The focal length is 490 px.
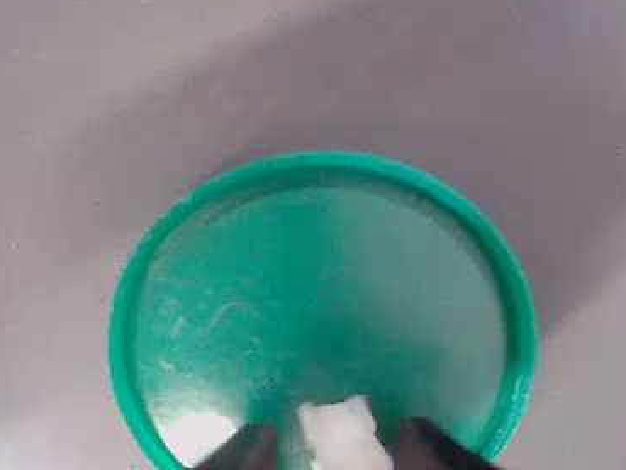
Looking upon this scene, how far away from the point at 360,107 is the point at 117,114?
5.0 centimetres

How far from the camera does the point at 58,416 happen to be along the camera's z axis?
89 millimetres

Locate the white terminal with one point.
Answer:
[348,464]

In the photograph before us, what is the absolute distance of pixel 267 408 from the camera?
0.288ft

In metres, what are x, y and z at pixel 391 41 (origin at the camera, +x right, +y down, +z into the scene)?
(0.015, -0.039, 0.090)

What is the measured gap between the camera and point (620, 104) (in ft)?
0.307

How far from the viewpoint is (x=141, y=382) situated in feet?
0.282

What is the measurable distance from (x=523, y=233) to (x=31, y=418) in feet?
0.446

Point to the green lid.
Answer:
(311, 289)

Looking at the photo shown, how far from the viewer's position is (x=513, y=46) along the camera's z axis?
0.092m

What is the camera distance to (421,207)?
8.8cm

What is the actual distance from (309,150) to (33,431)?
0.369ft

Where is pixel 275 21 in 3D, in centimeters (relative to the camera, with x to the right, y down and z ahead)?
(-0.8, -4.3, 8.9)

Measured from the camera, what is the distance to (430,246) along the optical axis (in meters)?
0.089

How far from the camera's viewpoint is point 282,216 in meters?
0.087
